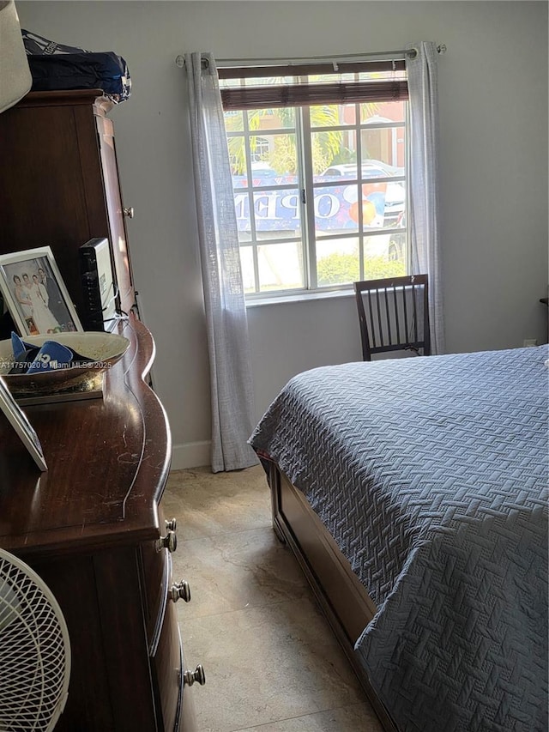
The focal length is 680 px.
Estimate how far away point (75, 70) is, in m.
2.154
